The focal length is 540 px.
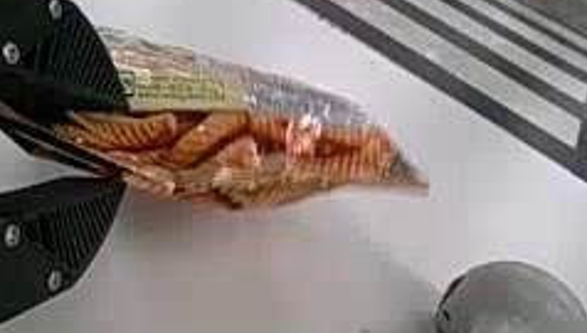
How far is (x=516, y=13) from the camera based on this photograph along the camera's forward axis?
5224 mm

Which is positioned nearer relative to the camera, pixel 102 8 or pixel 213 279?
pixel 213 279

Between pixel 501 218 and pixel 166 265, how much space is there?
0.957ft

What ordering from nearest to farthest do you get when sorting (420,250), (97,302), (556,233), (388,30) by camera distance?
1. (97,302)
2. (420,250)
3. (556,233)
4. (388,30)

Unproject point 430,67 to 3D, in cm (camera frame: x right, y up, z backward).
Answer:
(76.8, 55.8, -299.4)

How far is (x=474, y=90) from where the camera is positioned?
298.8 centimetres

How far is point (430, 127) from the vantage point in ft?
1.75

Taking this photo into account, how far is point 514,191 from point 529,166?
7.0 cm

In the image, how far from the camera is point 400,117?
0.52 metres

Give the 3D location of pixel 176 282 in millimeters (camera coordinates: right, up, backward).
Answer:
(-59, -58, -272)

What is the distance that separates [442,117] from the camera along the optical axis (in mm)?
563

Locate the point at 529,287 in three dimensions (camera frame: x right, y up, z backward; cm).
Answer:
(11.1, -5.7, -25.5)

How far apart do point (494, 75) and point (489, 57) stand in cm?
32.1

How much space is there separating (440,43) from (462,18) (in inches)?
35.69

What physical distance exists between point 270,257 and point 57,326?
11.9cm

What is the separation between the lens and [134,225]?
0.29 m

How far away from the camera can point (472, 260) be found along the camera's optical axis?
0.39m

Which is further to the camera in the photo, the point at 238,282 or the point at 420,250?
the point at 420,250

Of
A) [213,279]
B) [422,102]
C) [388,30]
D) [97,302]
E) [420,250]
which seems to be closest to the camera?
[97,302]

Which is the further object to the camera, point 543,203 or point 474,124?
point 474,124

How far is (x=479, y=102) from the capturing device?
287.0 centimetres

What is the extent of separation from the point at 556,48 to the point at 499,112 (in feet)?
7.34

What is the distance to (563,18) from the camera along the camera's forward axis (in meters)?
5.93
